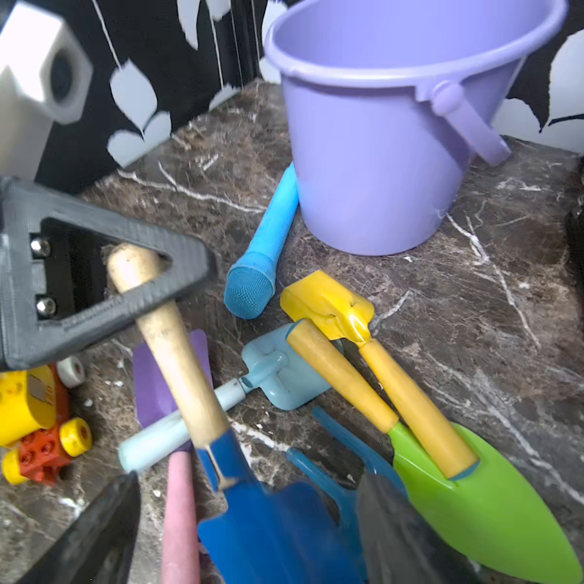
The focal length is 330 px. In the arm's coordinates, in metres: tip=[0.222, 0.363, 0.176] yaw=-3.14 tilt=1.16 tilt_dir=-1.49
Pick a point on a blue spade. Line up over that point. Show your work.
Blue spade: pixel (267, 525)
Spot straight below the gripper: (268, 516)
Error right in the picture ≈ 0.000 m
Error up in the picture ≈ -0.003 m
Picture right, in the arm's axes = (cos(yaw), sin(yaw)) = (cos(-3.14), sin(-3.14)) = (-1.000, -0.002)
Picture up, in the arm's axes = (-sin(yaw), cos(yaw)) = (0.002, -1.000)
Move = error right · picture right + error up · picture up = 0.000 · (-1.000, -0.002) + (-0.003) · (0.002, -1.000) = (0.000, 0.003) m
Goal = tip + move = (0.222, 0.363) + (0.000, 0.003) = (0.222, 0.366) m
Length of the move = √(0.000² + 0.003²) = 0.003 m
Lined up to begin with (within 0.02 m)? 0.003 < 0.02, so yes
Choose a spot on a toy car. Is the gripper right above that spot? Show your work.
Toy car: pixel (30, 420)
Spot straight below the gripper: (268, 516)
Error right in the picture ≈ -0.184 m
Error up in the picture ≈ 0.068 m
Picture right, in the arm's axes = (cos(yaw), sin(yaw)) = (cos(-3.14), sin(-3.14)) = (-1.000, -0.002)
Picture up, in the arm's axes = (-sin(yaw), cos(yaw)) = (0.002, -1.000)
Move = error right · picture right + error up · picture up = -0.184 · (-1.000, -0.002) + 0.068 · (0.002, -1.000) = (0.184, -0.068) m
Goal = tip + move = (0.222, 0.363) + (0.184, -0.068) = (0.406, 0.295) m
Length of the move = √(0.184² + (-0.068)²) = 0.196 m
Lined up (within 0.02 m)? 0.196 ≥ 0.02, so no
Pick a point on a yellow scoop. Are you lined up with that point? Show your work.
Yellow scoop: pixel (328, 302)
Spot straight below the gripper: (268, 516)
Error right in the picture ≈ 0.051 m
Error up in the picture ≈ 0.168 m
Picture right, in the arm's axes = (cos(yaw), sin(yaw)) = (cos(-3.14), sin(-3.14)) = (-1.000, -0.002)
Picture up, in the arm's axes = (-sin(yaw), cos(yaw)) = (0.002, -1.000)
Move = error right · picture right + error up · picture up = 0.051 · (-1.000, -0.002) + 0.168 · (0.002, -1.000) = (-0.051, -0.168) m
Goal = tip + move = (0.222, 0.363) + (-0.051, -0.168) = (0.171, 0.195) m
Length of the move = √((-0.051)² + (-0.168)²) = 0.176 m
Lined up (within 0.02 m)? 0.176 ≥ 0.02, so no
